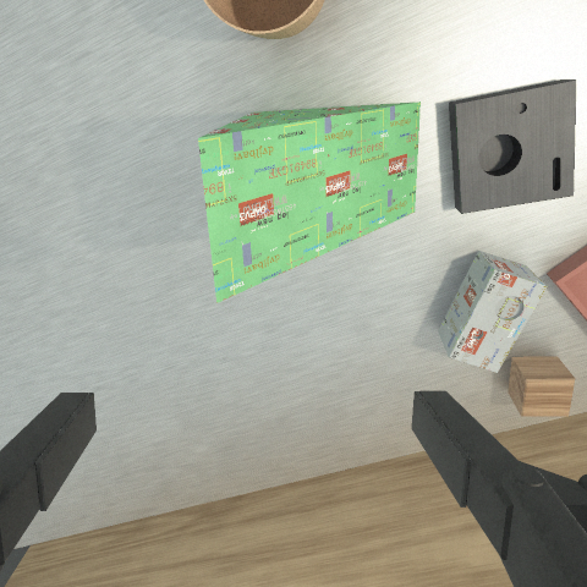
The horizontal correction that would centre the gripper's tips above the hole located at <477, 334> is 16.8 cm.
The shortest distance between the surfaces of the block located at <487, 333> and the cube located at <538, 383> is 2.8 cm.
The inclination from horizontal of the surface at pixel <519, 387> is 89°.
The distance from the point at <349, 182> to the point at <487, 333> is 16.4 cm.
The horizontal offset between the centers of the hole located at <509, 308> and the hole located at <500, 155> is 10.8 cm.
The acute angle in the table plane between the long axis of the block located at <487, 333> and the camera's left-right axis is 72°.
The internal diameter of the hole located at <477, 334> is 0.9 cm.
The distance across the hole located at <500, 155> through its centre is 2.9 cm.
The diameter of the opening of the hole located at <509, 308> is 2.0 cm.
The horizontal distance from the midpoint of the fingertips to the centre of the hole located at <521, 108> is 15.6 cm.
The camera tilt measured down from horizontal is 66°.
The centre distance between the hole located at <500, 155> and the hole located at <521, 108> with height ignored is 3.2 cm.
